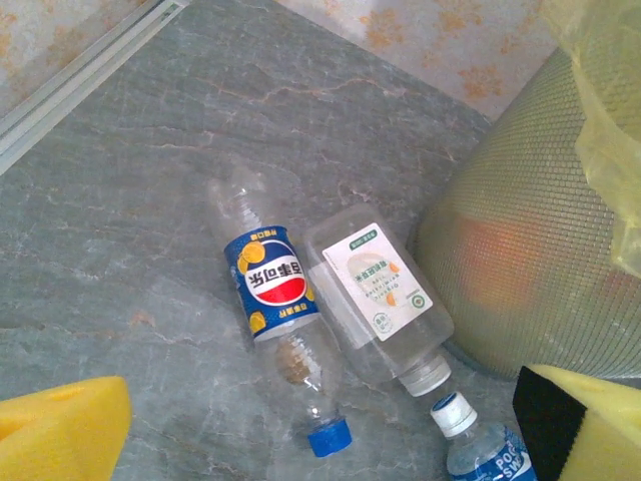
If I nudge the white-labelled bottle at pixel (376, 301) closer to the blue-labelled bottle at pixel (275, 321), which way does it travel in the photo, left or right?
left
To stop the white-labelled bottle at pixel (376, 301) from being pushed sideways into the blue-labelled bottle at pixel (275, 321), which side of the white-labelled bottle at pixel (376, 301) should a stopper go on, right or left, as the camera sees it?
left
